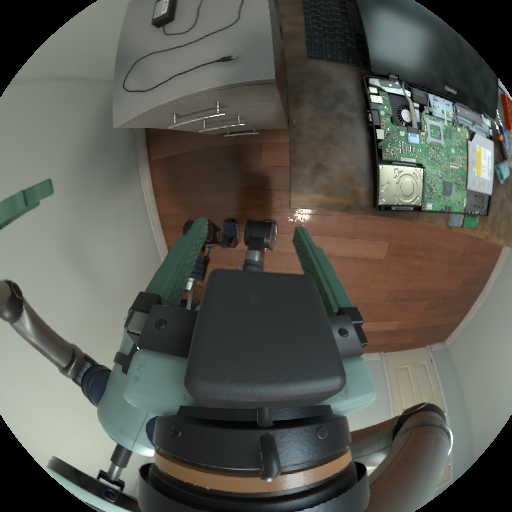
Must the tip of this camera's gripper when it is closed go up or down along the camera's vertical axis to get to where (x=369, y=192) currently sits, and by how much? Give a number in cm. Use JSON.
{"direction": "up", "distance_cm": 8.7}

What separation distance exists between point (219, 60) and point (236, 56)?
1.34 inches

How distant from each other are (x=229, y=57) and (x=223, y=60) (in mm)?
13

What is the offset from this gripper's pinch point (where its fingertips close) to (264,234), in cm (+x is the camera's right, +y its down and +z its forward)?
(3.6, -5.6, 51.1)

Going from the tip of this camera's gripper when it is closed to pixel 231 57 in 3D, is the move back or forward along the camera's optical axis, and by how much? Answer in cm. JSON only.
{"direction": "forward", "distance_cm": 2.0}

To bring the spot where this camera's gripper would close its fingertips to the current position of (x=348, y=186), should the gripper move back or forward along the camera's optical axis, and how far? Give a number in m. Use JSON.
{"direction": "forward", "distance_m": 0.101}

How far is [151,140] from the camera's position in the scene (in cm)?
94.8

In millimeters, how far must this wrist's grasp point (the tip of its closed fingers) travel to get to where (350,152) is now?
228

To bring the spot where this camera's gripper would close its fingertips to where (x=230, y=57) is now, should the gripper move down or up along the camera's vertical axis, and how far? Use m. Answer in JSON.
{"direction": "up", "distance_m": 0.342}

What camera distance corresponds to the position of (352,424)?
1.02m

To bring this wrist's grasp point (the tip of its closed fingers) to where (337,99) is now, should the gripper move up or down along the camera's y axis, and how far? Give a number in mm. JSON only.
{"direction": "up", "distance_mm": 227}

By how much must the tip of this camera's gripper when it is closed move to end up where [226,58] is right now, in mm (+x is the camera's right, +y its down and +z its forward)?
(-50, -342, 21)

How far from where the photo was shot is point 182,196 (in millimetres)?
1143

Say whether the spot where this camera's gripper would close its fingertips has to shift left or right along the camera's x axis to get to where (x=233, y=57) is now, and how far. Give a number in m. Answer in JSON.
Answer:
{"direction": "left", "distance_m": 0.037}

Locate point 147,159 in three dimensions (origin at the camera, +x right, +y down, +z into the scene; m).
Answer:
(-0.785, -0.698, 1.019)

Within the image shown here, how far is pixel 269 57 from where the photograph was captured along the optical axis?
186 millimetres

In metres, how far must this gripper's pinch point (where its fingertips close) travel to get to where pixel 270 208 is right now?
0.95

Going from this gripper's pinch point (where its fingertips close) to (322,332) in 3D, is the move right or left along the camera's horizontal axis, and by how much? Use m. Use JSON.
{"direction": "right", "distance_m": 0.019}

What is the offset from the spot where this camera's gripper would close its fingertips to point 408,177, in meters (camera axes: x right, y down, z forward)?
(0.267, -0.111, 0.046)
